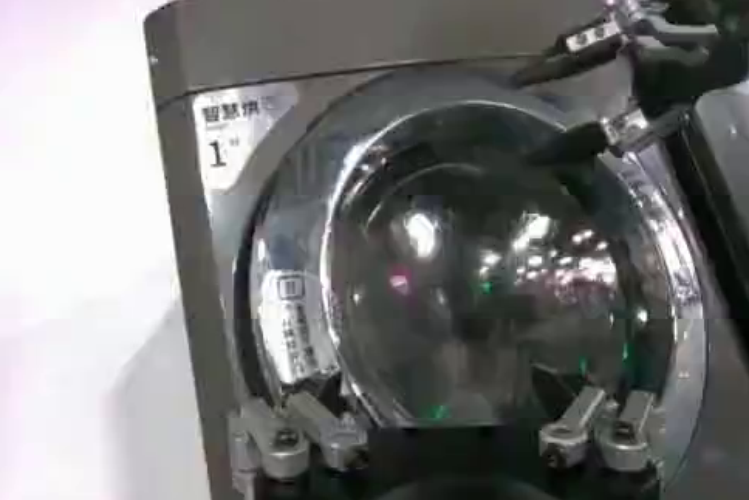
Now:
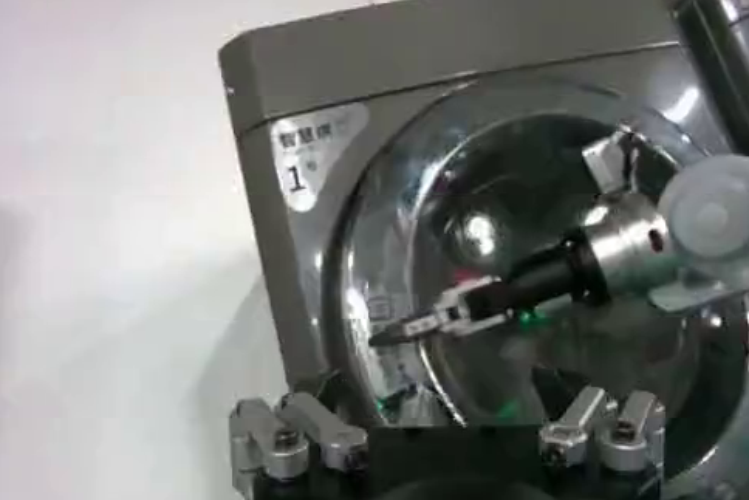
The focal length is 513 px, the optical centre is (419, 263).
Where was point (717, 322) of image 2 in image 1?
[643, 316]
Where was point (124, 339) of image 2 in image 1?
[40, 334]
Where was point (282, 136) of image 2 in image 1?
[205, 110]
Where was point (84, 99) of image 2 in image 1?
[12, 78]
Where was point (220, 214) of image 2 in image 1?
[155, 206]
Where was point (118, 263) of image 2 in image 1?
[39, 253]
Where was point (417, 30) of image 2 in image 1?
[354, 14]
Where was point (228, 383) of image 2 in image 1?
[153, 383]
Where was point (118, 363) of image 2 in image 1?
[31, 359]
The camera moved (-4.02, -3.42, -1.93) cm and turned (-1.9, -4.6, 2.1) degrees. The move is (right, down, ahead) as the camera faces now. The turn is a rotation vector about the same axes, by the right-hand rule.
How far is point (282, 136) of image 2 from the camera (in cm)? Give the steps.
Same point in image 1: (205, 110)
Lens distortion: small
Corrected for the turn = (205, 110) rotated by (1.9, 4.6, -2.1) degrees = (244, 103)
Shift in x = 244 − 282 = -38 px
Pixels from centre = 244 − 419 = -175 px
Depth = (focal length × move right − pixels from centre × move ahead) / shift = (513 × (-4.02) − (-175) × (-1.93)) / (-38) = (-2062.26 − 337.75) / (-38) = -2400.01 / (-38) = 63.2 cm
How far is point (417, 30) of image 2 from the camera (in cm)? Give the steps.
Same point in image 1: (354, 14)
Lens distortion: small
Corrected for the turn = (354, 14) rotated by (1.9, 4.6, -2.1) degrees = (385, -4)
Shift in y = -4 − 30 = -34 px
Pixels from centre = -4 − 263 = -267 px
Depth = (focal length × move down − pixels from centre × move ahead) / shift = (513 × (-3.42) − (-267) × (-1.93)) / (-34) = (-1754.46 − 515.31) / (-34) = -2269.77 / (-34) = 66.8 cm
